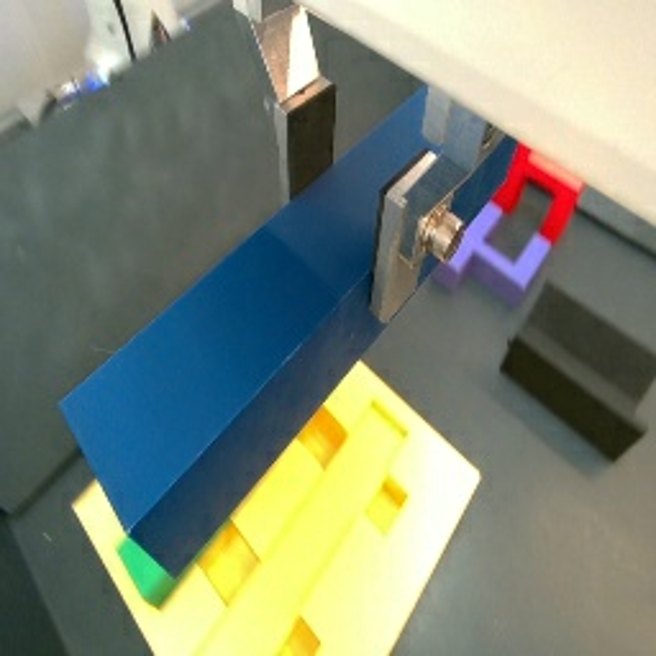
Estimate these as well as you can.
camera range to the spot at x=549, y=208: 53.0cm
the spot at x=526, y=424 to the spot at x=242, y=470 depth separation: 27.5cm
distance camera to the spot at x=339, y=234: 13.4cm
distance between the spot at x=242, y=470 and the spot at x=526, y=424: 35.9cm
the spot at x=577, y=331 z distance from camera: 41.6cm
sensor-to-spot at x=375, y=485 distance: 32.7cm
